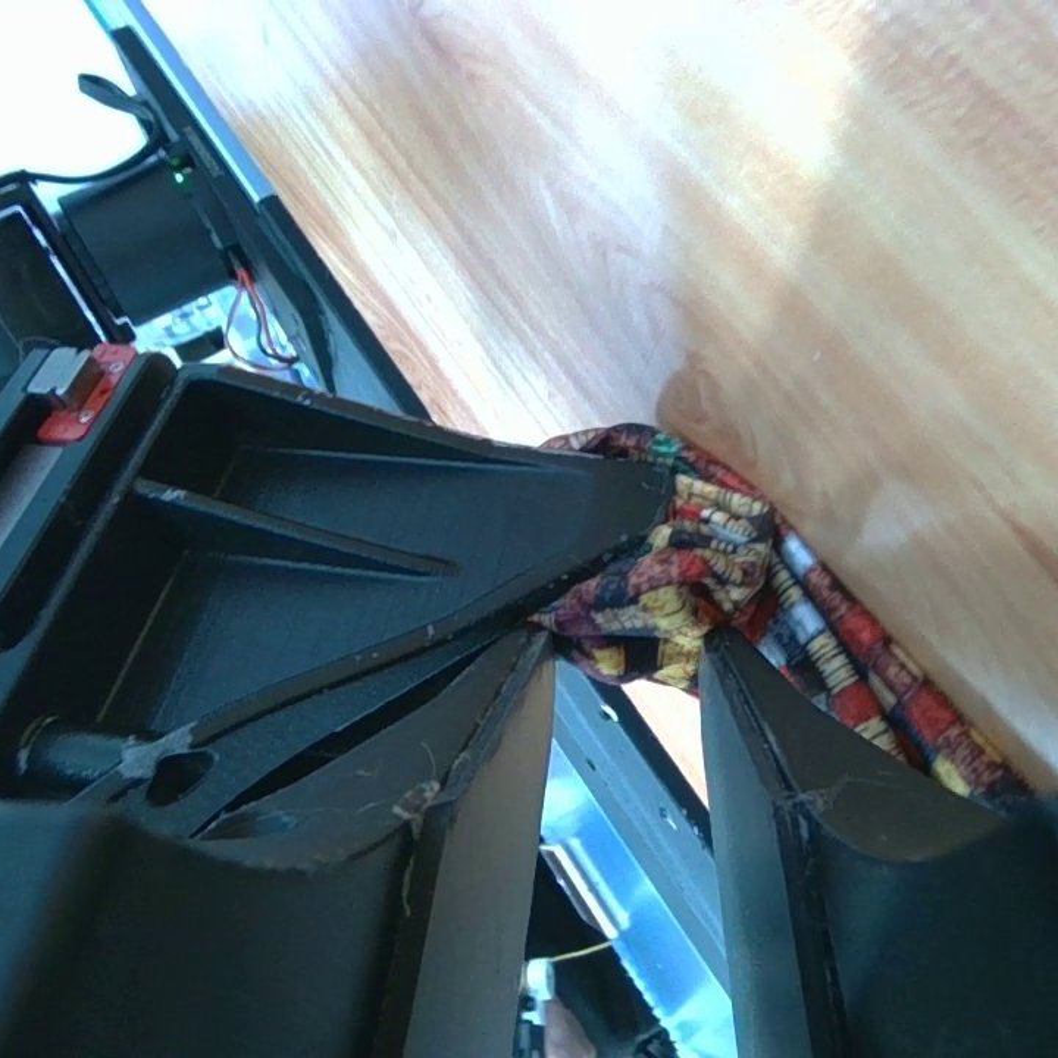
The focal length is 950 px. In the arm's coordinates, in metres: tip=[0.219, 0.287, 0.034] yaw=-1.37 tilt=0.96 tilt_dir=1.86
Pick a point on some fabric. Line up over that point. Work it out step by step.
Fabric: pixel (723, 570)
Going straight down, the gripper lands at: (744, 557)
Offset right in the image ≈ 0.006 m (as if seen from straight overhead; perspective puts the point's pixel left of the landing spot)
Offset up in the image ≈ 0.012 m
Image right, in the arm's axes = (cos(yaw), sin(yaw)) = (cos(-1.37), sin(-1.37)) = (0.199, -0.980)
Image up, in the arm's axes = (-sin(yaw), cos(yaw)) = (0.980, 0.199)
Move = offset right · image right + offset up · image up = 0.006 · (0.199, -0.980) + 0.012 · (0.980, 0.199) = (0.013, -0.003) m
Target = tip + move = (0.219, 0.287) + (0.013, -0.003) = (0.232, 0.284) m
Distance to move = √(0.013² + (-0.003)²) = 0.013 m
Lined up before the move (within 0.02 m)? 0.013 < 0.02, so yes
